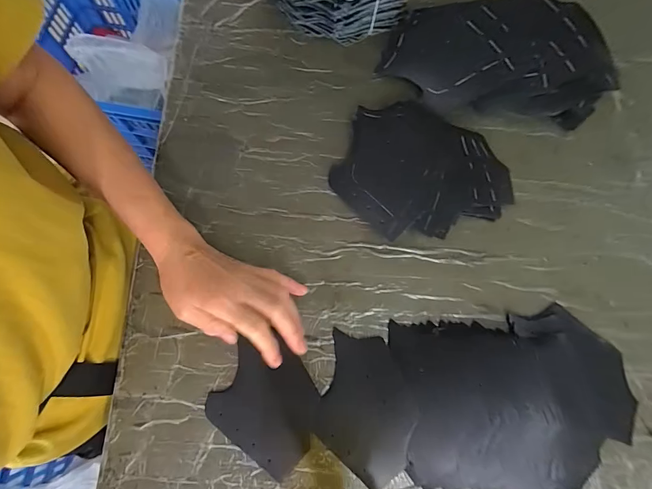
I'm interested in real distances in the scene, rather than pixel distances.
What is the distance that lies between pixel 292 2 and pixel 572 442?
53.4cm

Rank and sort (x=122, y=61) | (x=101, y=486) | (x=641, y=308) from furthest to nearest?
(x=122, y=61)
(x=641, y=308)
(x=101, y=486)

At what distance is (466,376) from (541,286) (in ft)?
0.439

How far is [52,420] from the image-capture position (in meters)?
0.312

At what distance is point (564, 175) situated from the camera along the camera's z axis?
411mm

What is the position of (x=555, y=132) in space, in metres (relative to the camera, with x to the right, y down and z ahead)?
(0.266, -0.130, 0.423)

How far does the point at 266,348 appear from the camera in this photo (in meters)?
0.295

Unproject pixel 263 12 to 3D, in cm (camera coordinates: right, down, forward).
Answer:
(-8.1, -29.0, 43.1)

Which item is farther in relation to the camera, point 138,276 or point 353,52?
point 353,52

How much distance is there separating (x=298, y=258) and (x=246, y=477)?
218 millimetres

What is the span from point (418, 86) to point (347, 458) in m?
0.412

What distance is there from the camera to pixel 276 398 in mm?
329

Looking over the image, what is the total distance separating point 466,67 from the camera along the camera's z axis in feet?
1.276

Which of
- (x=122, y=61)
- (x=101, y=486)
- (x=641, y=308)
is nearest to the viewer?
(x=101, y=486)

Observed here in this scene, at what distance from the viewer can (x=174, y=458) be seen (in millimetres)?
305

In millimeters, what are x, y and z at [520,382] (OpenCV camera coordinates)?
(186, 133, 337)

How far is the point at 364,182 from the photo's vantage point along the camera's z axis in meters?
0.375

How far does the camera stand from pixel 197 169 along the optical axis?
1.237ft

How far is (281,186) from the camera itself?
382 mm

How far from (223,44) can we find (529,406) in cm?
51.8

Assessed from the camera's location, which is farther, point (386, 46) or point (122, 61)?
point (122, 61)

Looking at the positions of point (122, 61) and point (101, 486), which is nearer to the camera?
point (101, 486)

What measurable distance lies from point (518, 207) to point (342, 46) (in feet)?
0.931
